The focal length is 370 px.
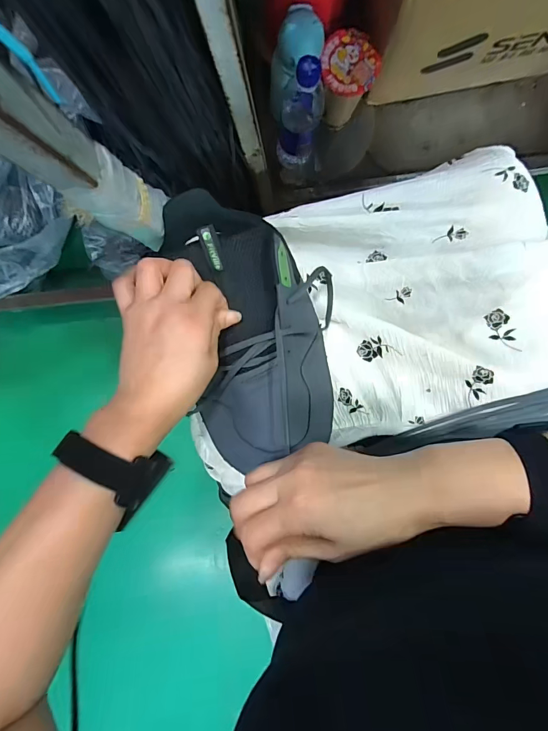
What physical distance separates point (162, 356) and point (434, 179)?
32.2 centimetres

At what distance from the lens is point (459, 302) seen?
0.367 metres

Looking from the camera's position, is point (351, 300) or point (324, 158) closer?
point (351, 300)

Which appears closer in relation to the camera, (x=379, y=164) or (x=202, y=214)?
(x=202, y=214)

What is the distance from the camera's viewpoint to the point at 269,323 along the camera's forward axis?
0.336m

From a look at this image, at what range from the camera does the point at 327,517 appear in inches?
8.55

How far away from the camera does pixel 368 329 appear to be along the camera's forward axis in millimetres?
402

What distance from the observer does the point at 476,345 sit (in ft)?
1.188

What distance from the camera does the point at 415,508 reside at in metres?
0.220

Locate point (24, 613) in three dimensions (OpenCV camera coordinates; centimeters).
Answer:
(-14.4, 14.3, 21.2)

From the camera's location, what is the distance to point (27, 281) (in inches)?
31.09

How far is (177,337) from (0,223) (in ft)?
2.048

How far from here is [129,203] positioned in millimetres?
285

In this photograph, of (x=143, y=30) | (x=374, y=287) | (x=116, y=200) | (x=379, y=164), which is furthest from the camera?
(x=379, y=164)

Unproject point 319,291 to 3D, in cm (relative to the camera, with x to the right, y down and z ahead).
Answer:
(5.4, -8.7, 42.9)

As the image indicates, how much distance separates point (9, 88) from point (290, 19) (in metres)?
0.507

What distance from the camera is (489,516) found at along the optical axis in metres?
0.214

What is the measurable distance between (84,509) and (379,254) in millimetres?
364

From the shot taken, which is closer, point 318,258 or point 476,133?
point 318,258

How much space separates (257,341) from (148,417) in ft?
0.393

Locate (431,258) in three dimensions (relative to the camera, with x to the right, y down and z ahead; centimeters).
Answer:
(16.1, -10.9, 37.4)

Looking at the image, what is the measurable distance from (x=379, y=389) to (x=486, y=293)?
0.141m

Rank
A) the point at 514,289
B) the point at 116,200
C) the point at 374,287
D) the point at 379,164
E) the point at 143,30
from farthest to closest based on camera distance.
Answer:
the point at 379,164 > the point at 374,287 > the point at 514,289 > the point at 143,30 > the point at 116,200
